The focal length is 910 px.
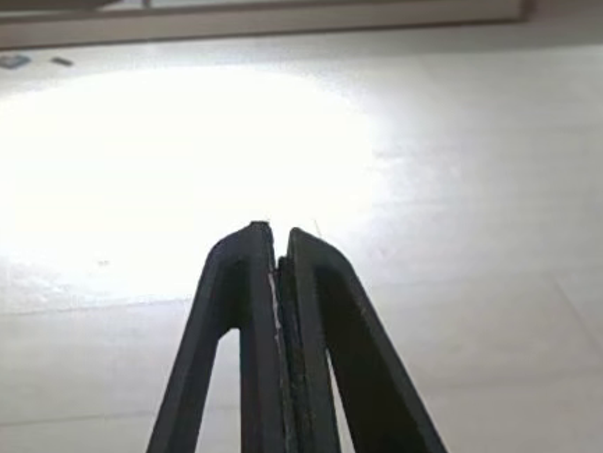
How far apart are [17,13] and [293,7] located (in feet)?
1.82

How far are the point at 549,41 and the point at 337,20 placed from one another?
1.405 feet

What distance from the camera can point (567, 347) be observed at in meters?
1.16

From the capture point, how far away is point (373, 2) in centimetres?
190.6

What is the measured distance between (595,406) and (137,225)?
2.194 feet

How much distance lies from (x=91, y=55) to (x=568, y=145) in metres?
0.90

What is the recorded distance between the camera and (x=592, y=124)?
1635mm

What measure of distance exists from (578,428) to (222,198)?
618 millimetres

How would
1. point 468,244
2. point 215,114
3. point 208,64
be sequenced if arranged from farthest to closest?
point 208,64 > point 215,114 > point 468,244

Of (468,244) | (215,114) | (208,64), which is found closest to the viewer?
(468,244)

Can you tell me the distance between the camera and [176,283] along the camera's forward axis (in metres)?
1.21

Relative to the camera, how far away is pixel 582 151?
1563mm

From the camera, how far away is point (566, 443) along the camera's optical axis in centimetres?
102.9

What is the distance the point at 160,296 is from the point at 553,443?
51.9cm

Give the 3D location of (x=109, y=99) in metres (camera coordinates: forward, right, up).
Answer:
(1.624, -0.351, 0.230)

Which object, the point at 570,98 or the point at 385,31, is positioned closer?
the point at 570,98

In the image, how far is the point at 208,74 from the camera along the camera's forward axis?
1724 mm

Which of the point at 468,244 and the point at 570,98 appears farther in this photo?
the point at 570,98

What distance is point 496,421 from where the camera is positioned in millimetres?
1049

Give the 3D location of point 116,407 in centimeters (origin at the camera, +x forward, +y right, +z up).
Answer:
(101.7, -21.6, -21.0)

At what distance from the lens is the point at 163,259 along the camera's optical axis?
1.26 m

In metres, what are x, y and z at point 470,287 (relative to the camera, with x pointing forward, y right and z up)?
(1.249, 0.225, -0.085)

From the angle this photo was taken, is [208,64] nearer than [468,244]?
No
